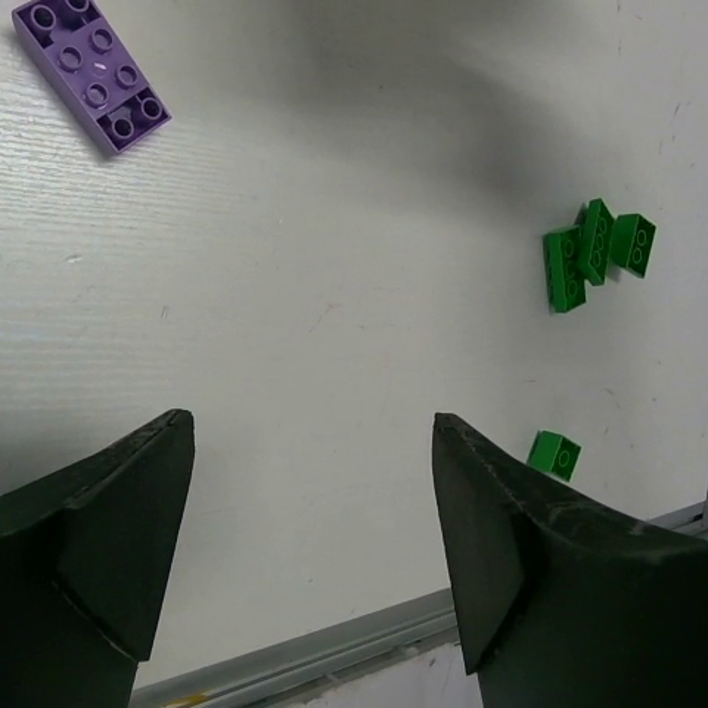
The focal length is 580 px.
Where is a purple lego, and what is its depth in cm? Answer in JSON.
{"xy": [74, 47], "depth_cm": 23.6}
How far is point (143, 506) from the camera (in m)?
0.110
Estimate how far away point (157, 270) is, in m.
0.287
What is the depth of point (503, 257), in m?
0.427
